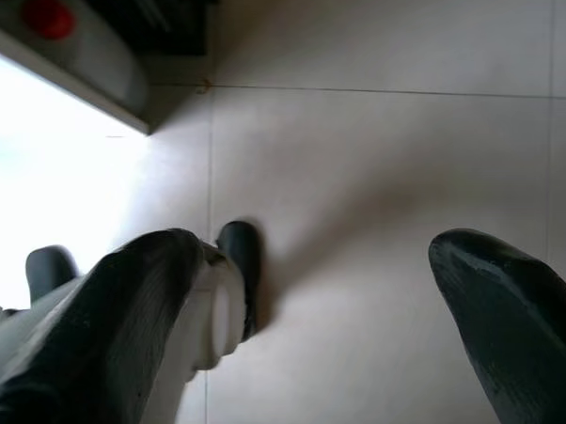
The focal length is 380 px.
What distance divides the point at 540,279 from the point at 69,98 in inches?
19.27

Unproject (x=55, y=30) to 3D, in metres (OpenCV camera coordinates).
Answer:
(-0.242, -0.193, 0.398)

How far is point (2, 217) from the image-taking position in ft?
2.084

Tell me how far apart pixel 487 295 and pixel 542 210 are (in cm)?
66.4

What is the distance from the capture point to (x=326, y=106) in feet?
2.004

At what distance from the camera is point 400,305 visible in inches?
24.86

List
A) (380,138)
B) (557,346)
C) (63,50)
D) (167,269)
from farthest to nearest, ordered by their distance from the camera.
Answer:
(380,138), (63,50), (167,269), (557,346)

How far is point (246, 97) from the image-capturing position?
614mm

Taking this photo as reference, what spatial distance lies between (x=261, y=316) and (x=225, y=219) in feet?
0.569

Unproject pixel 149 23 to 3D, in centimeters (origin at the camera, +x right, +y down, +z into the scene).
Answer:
(-20.0, -28.4, 56.2)

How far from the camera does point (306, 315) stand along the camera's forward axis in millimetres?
642

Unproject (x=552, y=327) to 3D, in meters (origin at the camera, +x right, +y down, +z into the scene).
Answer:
(0.043, 0.019, 0.061)

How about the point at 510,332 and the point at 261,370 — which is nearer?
the point at 510,332

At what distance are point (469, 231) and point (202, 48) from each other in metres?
0.608

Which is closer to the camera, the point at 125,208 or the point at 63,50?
the point at 63,50

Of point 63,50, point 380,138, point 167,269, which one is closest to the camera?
point 167,269

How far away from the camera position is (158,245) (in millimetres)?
84

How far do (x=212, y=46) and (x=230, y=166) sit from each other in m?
0.197

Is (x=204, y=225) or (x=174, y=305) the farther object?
(x=204, y=225)

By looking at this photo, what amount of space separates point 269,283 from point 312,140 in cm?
24.7

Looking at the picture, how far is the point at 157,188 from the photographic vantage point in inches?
24.82

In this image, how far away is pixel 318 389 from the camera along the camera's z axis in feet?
2.147

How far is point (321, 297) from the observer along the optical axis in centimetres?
63.7
